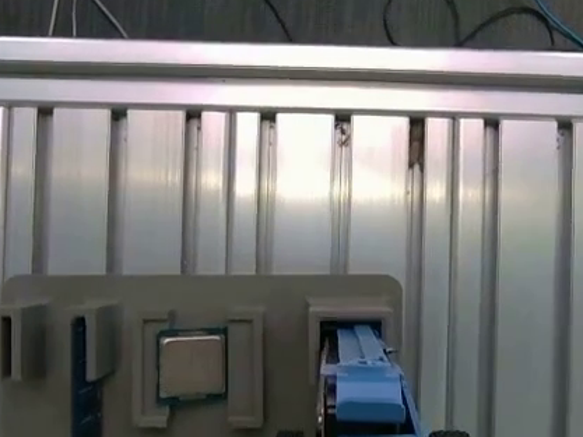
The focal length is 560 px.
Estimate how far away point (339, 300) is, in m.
0.279
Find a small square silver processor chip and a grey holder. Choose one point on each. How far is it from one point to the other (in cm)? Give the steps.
Small square silver processor chip: at (190, 366), depth ≈ 27.5 cm
Grey holder: at (269, 299), depth ≈ 28.5 cm
Offset in the image plane ≈ 5.0 cm
Depth offset = 28.5 - 27.5 = 1.0 cm
Straight-line distance = √(offset in the image plane² + depth offset²) = √(5.0² + 1.0²) = 5.1 cm
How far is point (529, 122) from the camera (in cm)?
29.9
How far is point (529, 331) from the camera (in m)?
0.297
